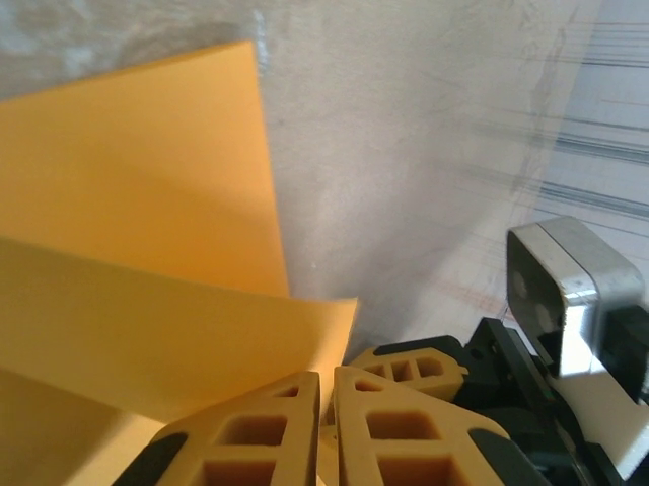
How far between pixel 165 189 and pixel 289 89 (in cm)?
4.0

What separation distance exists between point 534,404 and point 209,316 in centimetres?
12.0

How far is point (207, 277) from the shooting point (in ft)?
0.301

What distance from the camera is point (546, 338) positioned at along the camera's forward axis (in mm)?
130

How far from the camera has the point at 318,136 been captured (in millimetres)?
109

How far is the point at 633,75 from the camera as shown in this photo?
485 millimetres

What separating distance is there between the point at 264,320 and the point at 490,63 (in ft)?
0.650

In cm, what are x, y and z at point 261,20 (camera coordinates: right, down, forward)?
(-1.2, -4.6, 8.1)

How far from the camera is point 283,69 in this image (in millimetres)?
91

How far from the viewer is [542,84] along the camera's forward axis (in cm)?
33.2

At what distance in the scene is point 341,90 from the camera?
0.365 feet

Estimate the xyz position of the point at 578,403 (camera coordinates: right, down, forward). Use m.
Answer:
(0.085, 0.054, 0.128)

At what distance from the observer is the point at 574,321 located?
11.5cm

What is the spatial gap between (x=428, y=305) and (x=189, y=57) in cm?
22.8

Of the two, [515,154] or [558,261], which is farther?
[515,154]

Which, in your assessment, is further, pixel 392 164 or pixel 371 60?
pixel 392 164

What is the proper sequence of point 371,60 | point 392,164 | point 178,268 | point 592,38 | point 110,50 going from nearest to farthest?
point 110,50 → point 178,268 → point 371,60 → point 392,164 → point 592,38

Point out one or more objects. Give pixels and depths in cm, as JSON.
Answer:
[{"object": "paper", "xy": [132, 182], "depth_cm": 6.9}]
